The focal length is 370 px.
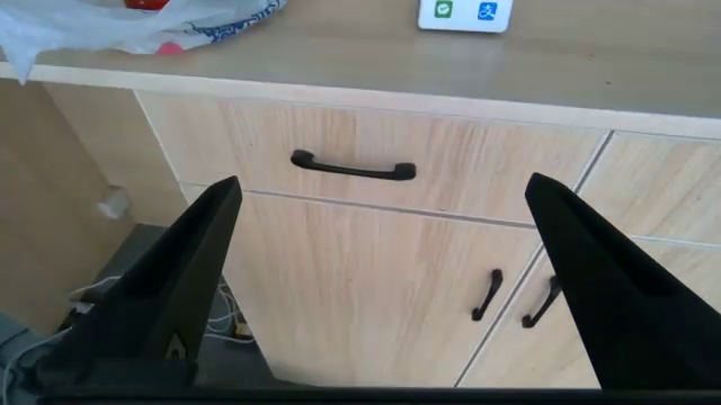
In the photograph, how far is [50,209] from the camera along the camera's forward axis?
1133mm

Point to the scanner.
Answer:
(464,14)

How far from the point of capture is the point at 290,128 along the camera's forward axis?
14.37 inches

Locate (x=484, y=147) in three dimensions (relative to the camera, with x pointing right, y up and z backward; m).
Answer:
(0.120, 0.052, -0.351)

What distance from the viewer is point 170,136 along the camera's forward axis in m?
0.395

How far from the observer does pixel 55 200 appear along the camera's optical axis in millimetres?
1145

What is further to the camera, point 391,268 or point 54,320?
point 54,320

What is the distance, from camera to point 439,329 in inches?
26.80

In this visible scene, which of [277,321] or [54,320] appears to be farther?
[54,320]

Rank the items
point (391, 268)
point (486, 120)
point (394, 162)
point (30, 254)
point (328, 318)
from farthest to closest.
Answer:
point (30, 254)
point (328, 318)
point (391, 268)
point (394, 162)
point (486, 120)

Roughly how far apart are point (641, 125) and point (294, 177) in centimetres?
33.4

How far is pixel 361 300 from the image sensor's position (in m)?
0.642

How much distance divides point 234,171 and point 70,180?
1090 mm

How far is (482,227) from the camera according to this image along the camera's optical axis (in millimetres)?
444

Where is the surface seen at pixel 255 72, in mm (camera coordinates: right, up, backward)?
(-99, 125, -353)

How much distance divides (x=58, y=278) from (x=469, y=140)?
4.613 feet

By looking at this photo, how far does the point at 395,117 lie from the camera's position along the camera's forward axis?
0.337 m

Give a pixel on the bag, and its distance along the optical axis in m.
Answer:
(134, 27), 0.345 m

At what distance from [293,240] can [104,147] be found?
3.294 feet

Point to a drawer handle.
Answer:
(352, 169)
